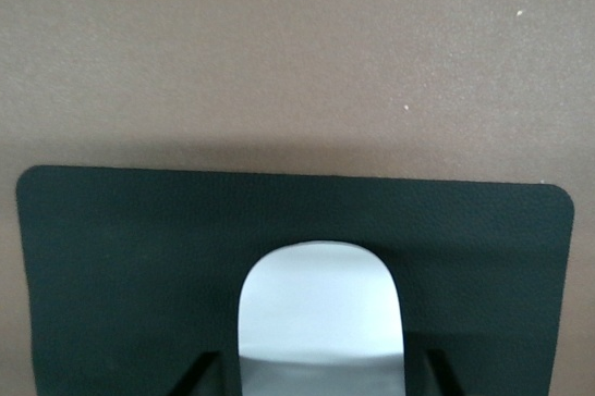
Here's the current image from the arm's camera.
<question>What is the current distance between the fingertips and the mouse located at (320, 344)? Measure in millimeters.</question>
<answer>About 23 millimeters.</answer>
